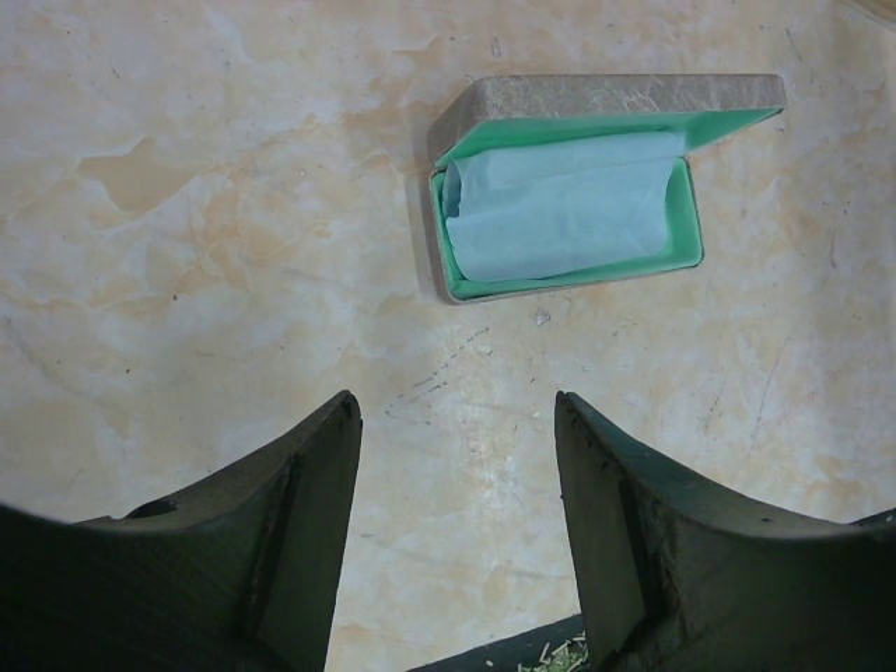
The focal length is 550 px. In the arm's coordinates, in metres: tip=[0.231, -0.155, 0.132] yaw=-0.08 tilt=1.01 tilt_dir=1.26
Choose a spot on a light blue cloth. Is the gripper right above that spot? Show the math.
Light blue cloth: pixel (560, 203)
Spot straight below the gripper: (376, 399)
Gap right in the image ≈ 0.096 m
Gap up in the image ≈ 0.104 m
Image right, in the arm's axes = (cos(yaw), sin(yaw)) = (cos(-0.08), sin(-0.08)) = (0.997, -0.080)
Image up, in the arm's axes = (-sin(yaw), cos(yaw)) = (0.080, 0.997)
Move = gap right × image right + gap up × image up = 0.096 × (0.997, -0.080) + 0.104 × (0.080, 0.997) = (0.104, 0.096) m
Goal = tip + move = (0.231, -0.155) + (0.104, 0.096) = (0.335, -0.059) m
Length of the move = √(0.104² + 0.096²) = 0.142 m
Lined up (within 0.02 m)? 0.142 ≥ 0.02, so no
